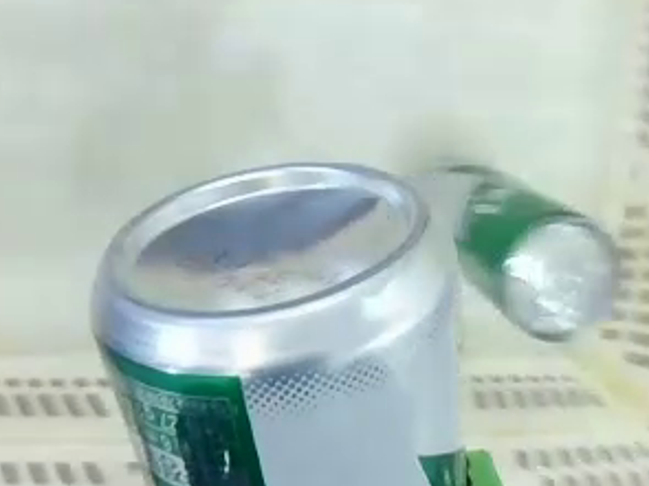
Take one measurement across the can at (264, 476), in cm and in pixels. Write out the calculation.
Actual size ≈ 4.7 cm
Edges: (151, 482), (463, 468)
Size in pixels = sqrt((463 - 151)^2 + (482 - 468)^2) = 312 px
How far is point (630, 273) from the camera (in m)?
0.40
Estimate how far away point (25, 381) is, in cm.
37.8
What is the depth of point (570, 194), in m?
0.42
